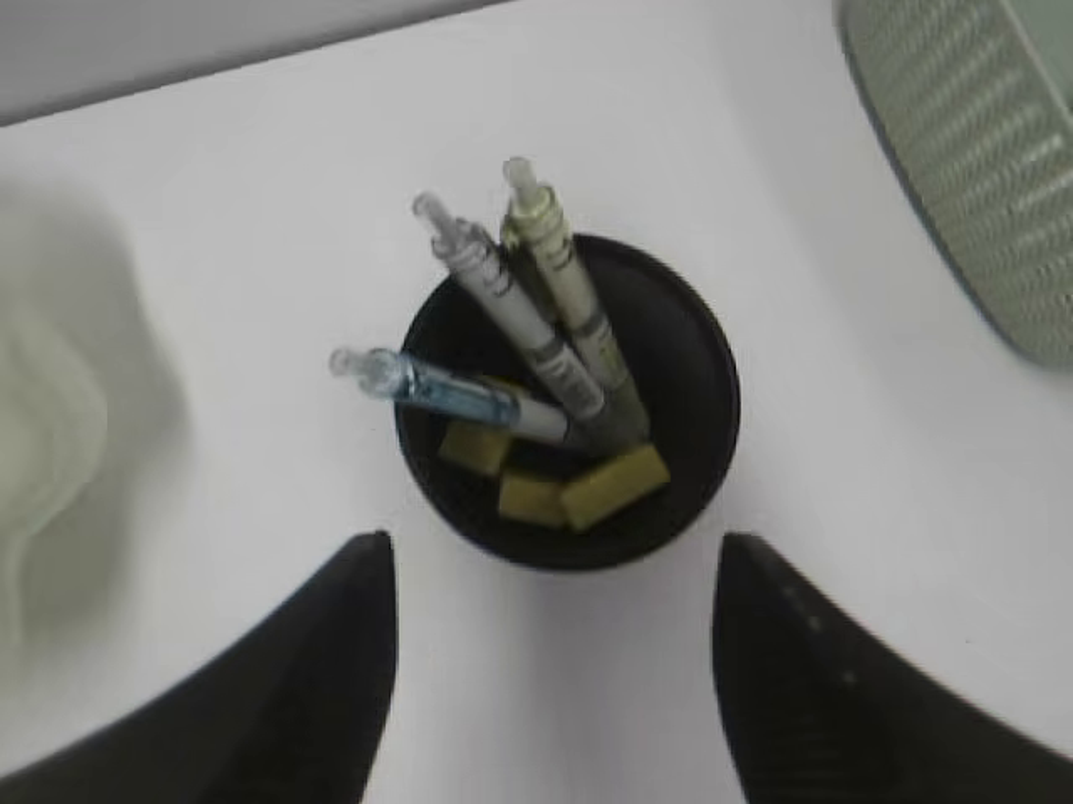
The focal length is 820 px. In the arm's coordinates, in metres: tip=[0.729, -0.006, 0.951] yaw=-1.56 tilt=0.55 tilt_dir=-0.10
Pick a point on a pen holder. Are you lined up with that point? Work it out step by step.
Pen holder: at (671, 335)
Where the gripper would land: (525, 577)
Gap right in the image ≈ 0.039 m
Gap up in the image ≈ 0.062 m
Image right, in the arm's axes = (cos(yaw), sin(yaw)) = (cos(-1.56), sin(-1.56)) = (0.011, -1.000)
Image up, in the arm's axes = (-sin(yaw), cos(yaw)) = (1.000, 0.011)
Move = gap right × image right + gap up × image up = 0.039 × (0.011, -1.000) + 0.062 × (1.000, 0.011) = (0.062, -0.038) m
Target = tip + move = (0.729, -0.006) + (0.062, -0.038) = (0.791, -0.044) m
Distance to move = √(0.062² + (-0.038)²) = 0.073 m
Lined up (within 0.02 m)? 0.073 ≥ 0.02, so no
